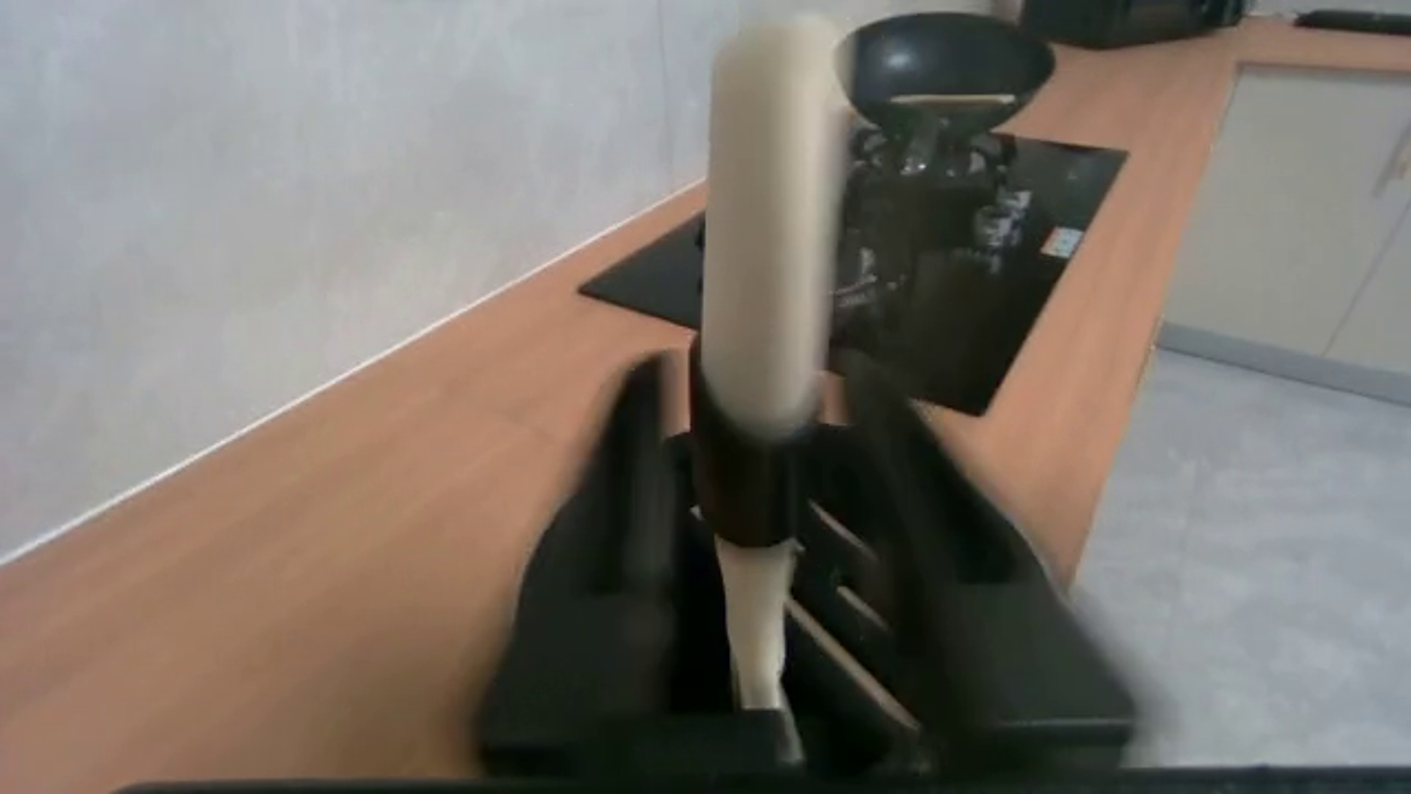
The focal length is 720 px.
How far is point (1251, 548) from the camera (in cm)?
142.8
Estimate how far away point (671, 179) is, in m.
0.865
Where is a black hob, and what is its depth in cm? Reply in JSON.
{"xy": [966, 219], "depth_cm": 76.3}
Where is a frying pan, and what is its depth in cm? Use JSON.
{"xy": [953, 69], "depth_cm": 98.2}
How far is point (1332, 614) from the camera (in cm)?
128.7
